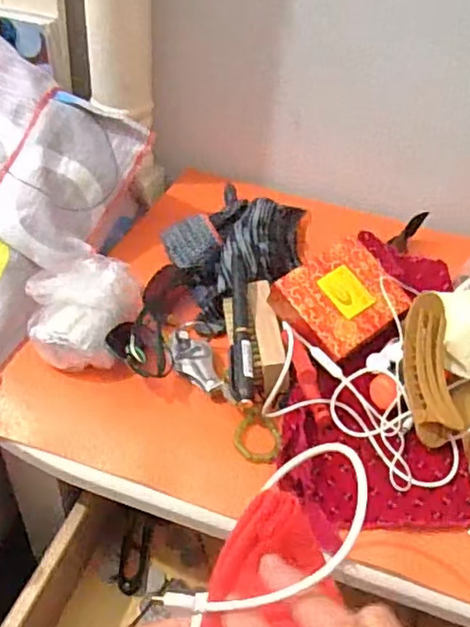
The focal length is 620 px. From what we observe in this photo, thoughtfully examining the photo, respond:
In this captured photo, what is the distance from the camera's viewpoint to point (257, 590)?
10.71 inches

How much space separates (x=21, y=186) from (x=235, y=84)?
27.0 centimetres

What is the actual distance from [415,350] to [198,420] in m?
0.161

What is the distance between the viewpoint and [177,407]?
0.448 metres

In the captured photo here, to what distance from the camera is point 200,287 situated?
1.766 feet

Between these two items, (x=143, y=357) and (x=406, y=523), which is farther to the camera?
(x=143, y=357)

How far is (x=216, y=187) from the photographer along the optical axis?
0.660 m

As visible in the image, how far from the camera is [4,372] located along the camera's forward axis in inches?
17.97

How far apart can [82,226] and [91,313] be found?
0.380 feet

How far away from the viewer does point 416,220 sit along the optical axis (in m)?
0.607

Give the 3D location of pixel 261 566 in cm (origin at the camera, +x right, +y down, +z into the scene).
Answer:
(1.3, 11.8, 28.1)

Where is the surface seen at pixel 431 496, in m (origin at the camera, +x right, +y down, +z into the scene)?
(0.126, 0.117, 0.389)

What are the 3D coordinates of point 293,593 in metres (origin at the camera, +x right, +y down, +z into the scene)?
(0.026, 0.123, 0.265)

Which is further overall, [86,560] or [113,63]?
[113,63]

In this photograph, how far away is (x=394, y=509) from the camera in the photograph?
0.382 m

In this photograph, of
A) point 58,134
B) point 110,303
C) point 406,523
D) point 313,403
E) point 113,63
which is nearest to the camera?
point 406,523

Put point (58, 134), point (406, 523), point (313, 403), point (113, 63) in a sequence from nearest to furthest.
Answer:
point (406, 523) < point (313, 403) < point (58, 134) < point (113, 63)

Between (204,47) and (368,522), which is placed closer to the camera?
(368,522)

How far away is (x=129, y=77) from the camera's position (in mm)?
631

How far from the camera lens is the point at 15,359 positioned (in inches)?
18.25

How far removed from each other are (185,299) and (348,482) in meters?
0.215

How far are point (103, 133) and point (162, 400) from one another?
10.53 inches

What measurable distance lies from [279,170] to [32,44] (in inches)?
10.67
